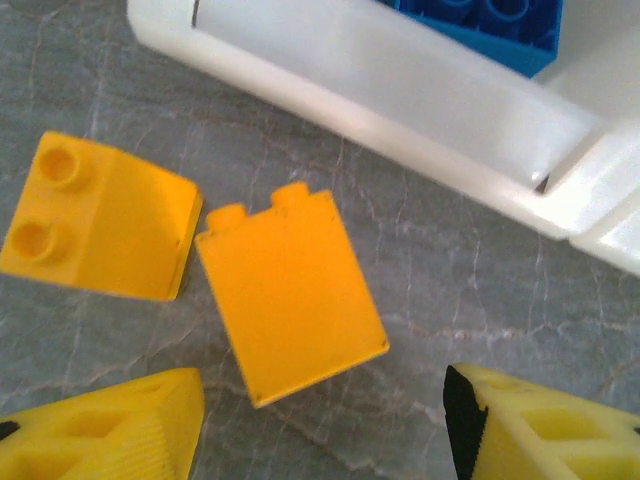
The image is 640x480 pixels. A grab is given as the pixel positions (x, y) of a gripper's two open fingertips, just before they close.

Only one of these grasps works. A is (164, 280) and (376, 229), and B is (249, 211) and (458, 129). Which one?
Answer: A

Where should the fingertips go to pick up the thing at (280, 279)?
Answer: [[188, 324], [373, 252]]

